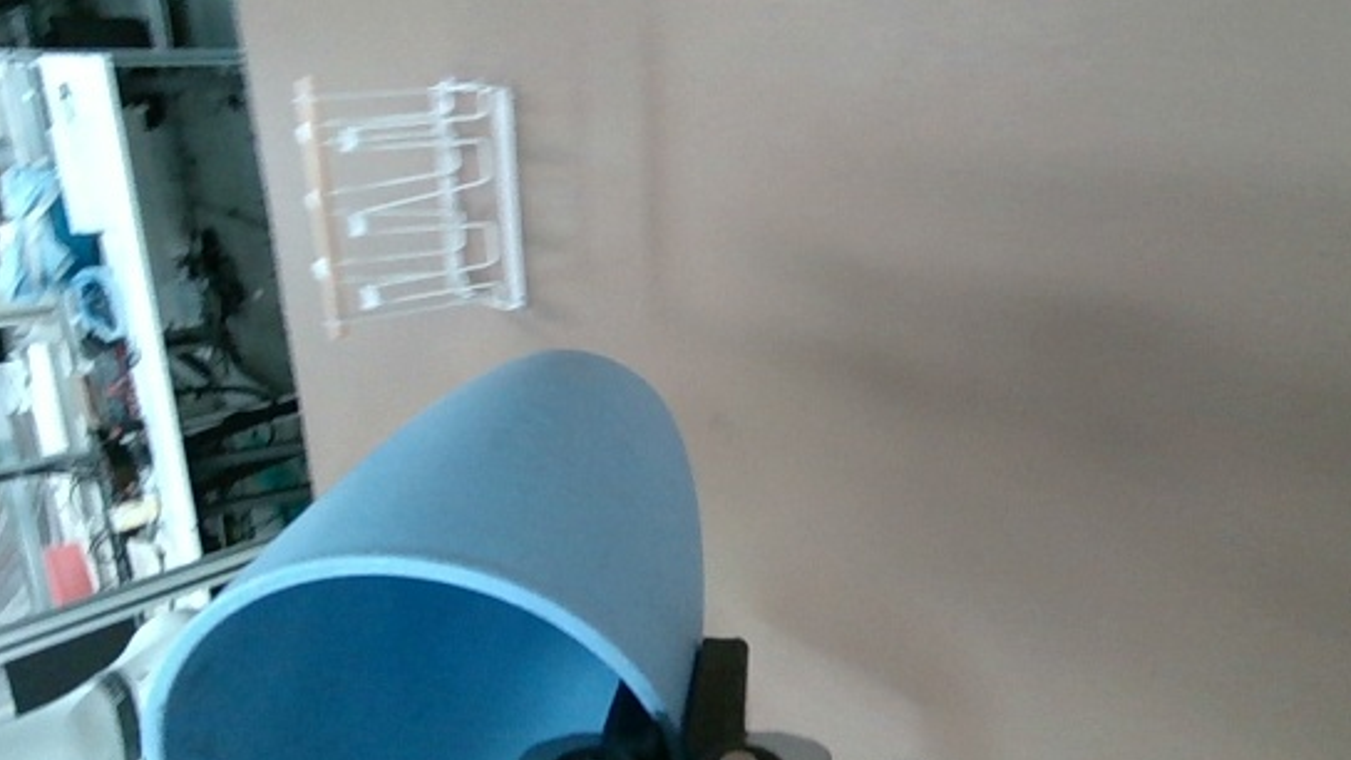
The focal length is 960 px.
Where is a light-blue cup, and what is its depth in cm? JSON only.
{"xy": [455, 609], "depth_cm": 20.3}
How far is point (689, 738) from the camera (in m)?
0.128
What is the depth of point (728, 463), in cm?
84.6
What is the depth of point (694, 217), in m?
0.810
